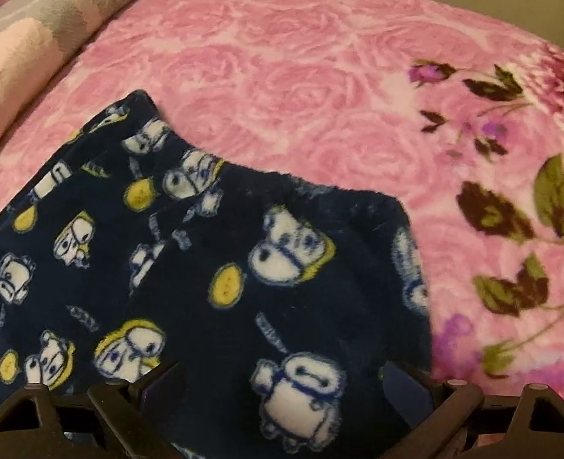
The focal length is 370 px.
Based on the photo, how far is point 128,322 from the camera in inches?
9.61

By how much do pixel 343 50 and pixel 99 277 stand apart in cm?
33.1

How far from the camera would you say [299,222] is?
23.1cm

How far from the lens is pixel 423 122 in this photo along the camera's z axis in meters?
0.30

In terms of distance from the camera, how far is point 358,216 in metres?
0.22

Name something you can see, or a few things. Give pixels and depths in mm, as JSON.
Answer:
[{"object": "pink rose-patterned blanket", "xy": [307, 57], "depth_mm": 378}, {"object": "navy fleece garment", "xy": [193, 247], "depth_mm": 254}]

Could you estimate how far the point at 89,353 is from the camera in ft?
0.78

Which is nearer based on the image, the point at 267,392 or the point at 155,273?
the point at 267,392

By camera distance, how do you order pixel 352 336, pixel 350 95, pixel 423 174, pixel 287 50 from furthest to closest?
pixel 287 50, pixel 350 95, pixel 423 174, pixel 352 336

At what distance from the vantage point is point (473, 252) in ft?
0.77

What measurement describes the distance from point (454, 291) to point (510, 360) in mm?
60

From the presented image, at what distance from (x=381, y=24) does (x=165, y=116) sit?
274mm

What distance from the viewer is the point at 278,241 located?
0.755 ft

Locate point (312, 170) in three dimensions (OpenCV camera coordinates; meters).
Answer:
(0.024, -0.048, 0.297)

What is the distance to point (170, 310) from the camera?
0.24 m

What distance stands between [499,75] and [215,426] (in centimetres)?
40.5

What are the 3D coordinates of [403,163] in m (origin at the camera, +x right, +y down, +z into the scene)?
(0.096, -0.054, 0.283)

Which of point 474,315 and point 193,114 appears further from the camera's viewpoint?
point 193,114
